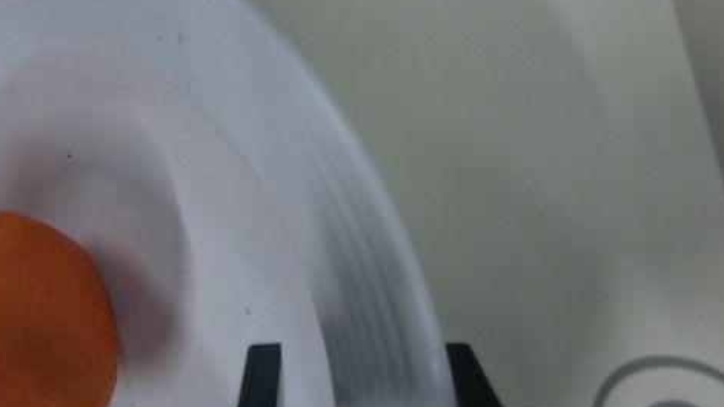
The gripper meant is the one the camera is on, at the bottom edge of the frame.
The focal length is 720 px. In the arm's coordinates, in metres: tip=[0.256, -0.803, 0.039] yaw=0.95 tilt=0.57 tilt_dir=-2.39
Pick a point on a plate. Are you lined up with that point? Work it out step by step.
Plate: at (102, 92)
Where the gripper would land: (413, 350)
Offset right in the picture: about -0.079 m
Offset up in the picture: about 0.070 m
Picture right, in the arm's axes = (cos(yaw), sin(yaw)) = (cos(0.95), sin(0.95)) = (0.582, 0.813)
Picture up, in the arm's axes = (-sin(yaw), cos(yaw)) = (-0.813, 0.582)
Move = offset right * picture right + offset up * picture up = -0.079 * (0.582, 0.813) + 0.070 * (-0.813, 0.582) = (-0.103, -0.023) m
Target = tip + move = (0.256, -0.803) + (-0.103, -0.023) = (0.153, -0.826) m
Length of the move = sqrt((-0.103)^2 + (-0.023)^2) = 0.106 m
Lined up (within 0.02 m)? 0.106 >= 0.02, so no
